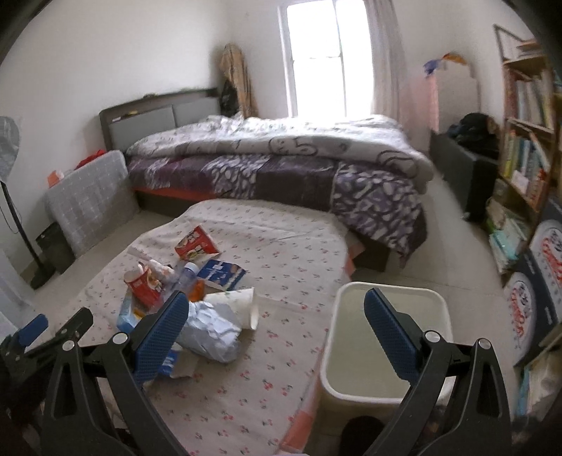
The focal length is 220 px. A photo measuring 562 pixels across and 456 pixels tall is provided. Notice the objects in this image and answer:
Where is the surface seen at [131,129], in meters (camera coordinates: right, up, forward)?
(-1.262, 0.899, 1.411)

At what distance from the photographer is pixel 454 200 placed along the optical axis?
112.8 cm

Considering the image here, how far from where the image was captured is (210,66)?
2.027 meters

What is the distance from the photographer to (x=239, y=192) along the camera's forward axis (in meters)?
0.795

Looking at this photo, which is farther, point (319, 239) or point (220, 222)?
point (220, 222)

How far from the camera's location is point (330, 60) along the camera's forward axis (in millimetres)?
1951

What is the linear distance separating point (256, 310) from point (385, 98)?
97.89 inches

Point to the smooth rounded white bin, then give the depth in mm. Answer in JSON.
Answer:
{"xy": [351, 382], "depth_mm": 300}

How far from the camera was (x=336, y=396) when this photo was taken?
0.716 feet

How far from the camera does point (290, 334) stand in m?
0.316

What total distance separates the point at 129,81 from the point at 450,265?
2.701 meters

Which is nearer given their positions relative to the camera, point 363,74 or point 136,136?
point 136,136

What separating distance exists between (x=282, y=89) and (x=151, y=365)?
9.875ft

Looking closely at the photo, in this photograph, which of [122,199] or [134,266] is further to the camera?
[122,199]

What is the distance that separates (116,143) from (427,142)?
3.109 meters

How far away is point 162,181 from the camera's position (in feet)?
3.474

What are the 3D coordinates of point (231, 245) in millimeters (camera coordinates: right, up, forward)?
(-111, -32, 524)

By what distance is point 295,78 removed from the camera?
7.451 ft

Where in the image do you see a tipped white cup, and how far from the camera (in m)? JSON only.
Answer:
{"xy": [239, 305], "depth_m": 0.311}
